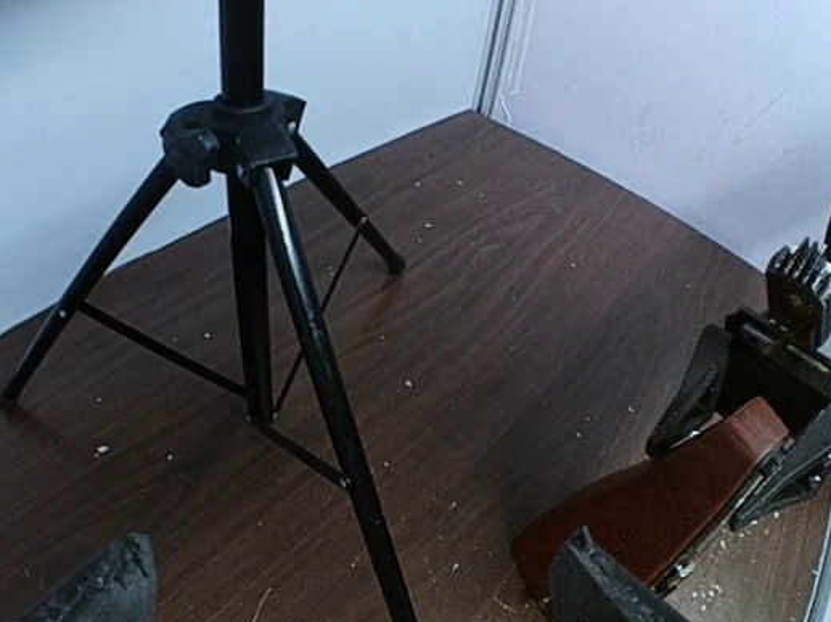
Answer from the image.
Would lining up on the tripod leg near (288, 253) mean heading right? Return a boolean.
False
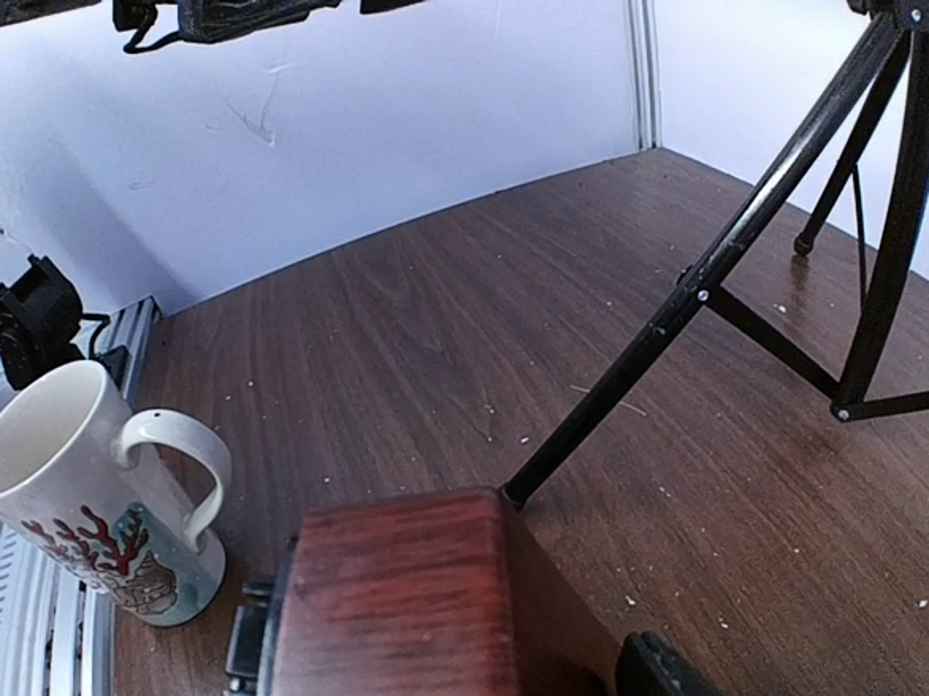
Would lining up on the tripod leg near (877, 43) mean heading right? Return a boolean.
True
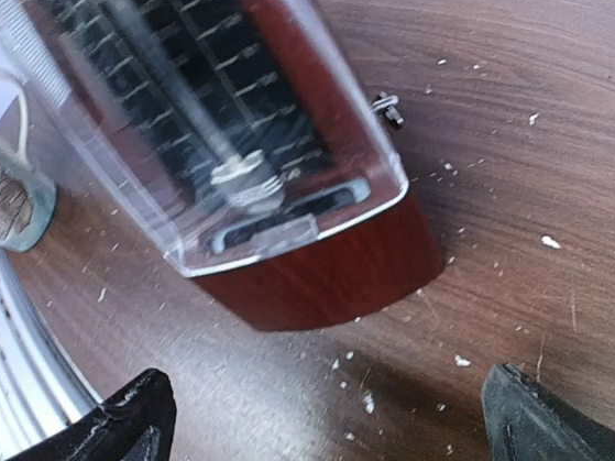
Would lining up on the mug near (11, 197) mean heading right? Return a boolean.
False
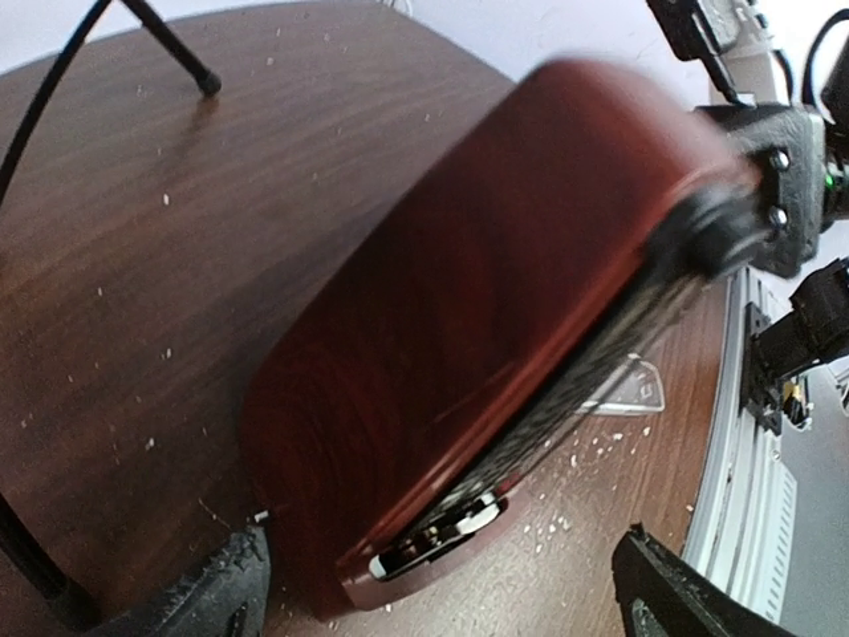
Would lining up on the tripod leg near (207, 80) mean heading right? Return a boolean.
False
